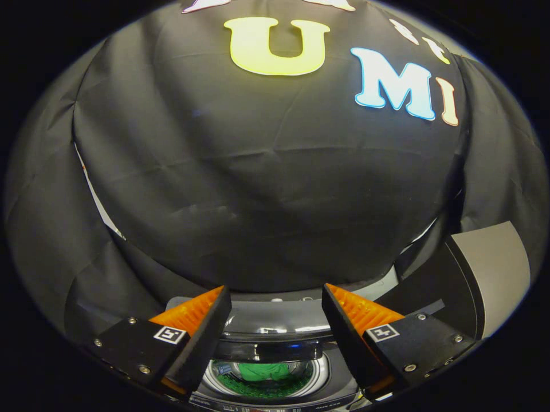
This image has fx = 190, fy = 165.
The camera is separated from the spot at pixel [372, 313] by 8.8 cm.
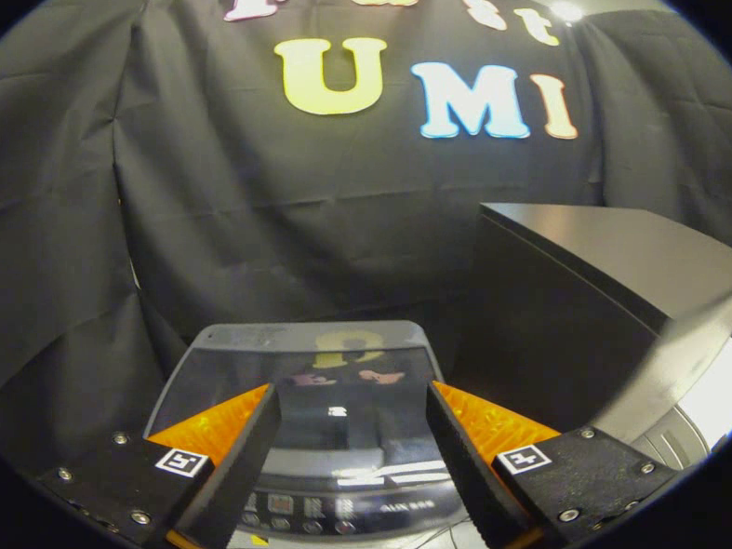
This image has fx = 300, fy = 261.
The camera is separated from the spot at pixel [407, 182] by 78.0 cm.
